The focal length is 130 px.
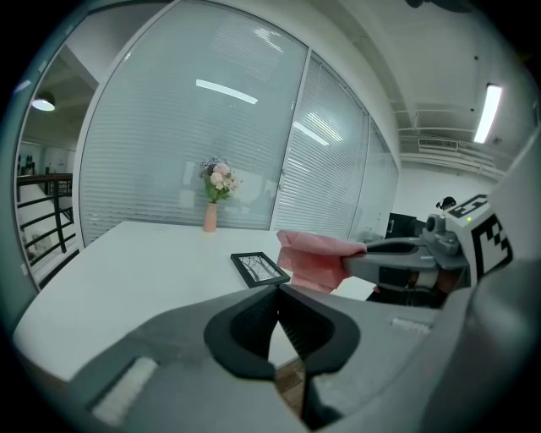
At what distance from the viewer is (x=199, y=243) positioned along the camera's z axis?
1.303 feet

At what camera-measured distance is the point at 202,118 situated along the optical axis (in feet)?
1.500

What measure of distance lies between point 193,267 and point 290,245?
10.28 inches

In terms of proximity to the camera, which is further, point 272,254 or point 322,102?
point 322,102

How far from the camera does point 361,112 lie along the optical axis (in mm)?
1034

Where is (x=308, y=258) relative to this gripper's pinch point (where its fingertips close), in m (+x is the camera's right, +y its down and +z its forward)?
(0.038, 0.000, 0.049)

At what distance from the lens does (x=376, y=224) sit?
1837mm

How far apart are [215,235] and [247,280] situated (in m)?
0.302

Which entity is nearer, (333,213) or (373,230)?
(333,213)

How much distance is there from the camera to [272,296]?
0.296 ft

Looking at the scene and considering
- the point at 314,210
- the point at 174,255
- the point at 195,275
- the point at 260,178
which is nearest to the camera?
the point at 195,275

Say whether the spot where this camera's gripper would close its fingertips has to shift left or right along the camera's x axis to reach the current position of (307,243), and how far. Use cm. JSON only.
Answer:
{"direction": "right", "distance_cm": 3.2}

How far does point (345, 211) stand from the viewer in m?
1.189

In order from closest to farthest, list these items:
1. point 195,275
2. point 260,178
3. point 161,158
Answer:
point 195,275 < point 161,158 < point 260,178

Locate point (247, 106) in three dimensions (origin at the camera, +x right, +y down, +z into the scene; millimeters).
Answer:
(-134, -584, 533)

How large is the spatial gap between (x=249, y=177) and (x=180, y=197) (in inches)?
14.02

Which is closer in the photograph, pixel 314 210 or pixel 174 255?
pixel 174 255

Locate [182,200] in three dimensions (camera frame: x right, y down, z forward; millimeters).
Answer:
(-420, -78, 515)

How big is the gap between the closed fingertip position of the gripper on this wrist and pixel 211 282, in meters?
0.218

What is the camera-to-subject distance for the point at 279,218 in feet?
2.651

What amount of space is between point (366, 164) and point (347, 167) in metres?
0.429

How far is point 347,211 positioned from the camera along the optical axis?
121.6 cm

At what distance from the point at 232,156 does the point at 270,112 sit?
35.1 centimetres

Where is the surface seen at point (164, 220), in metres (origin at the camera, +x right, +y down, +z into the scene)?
(-0.505, 0.012, 0.489)

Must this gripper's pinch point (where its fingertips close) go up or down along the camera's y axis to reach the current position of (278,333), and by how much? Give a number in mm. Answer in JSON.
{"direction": "down", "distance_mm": 144}

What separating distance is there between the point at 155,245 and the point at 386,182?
2.849m

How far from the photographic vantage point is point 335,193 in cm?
103.9
